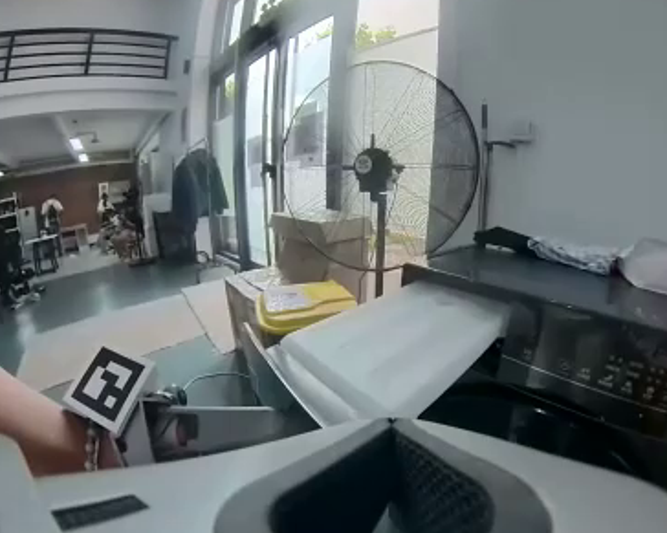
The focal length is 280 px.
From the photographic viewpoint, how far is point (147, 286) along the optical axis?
314.0 centimetres

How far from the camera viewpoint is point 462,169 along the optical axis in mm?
1008

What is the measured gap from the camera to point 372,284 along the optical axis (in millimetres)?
1330

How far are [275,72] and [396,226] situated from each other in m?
2.268

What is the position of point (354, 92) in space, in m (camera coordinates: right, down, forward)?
(0.104, -1.203, 1.768)

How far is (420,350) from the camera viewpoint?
0.927ft

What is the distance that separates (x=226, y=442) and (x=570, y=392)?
1.261 feet

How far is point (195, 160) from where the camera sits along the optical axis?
3.074m

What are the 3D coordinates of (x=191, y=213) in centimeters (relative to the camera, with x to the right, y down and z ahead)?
(-165.1, -61.6, 315.6)

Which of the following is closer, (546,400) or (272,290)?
(546,400)

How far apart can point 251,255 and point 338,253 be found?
2.174m

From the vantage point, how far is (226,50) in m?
3.198

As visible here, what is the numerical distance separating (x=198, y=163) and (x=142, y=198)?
2337 millimetres

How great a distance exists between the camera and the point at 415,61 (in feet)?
4.775

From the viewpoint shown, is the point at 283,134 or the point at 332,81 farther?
the point at 283,134

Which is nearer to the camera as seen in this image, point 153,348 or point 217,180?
point 153,348

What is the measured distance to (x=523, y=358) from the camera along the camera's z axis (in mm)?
299

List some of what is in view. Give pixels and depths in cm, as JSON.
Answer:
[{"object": "drawer", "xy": [389, 339], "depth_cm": 31.1}, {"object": "machine", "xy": [640, 347], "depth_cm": 18.2}]
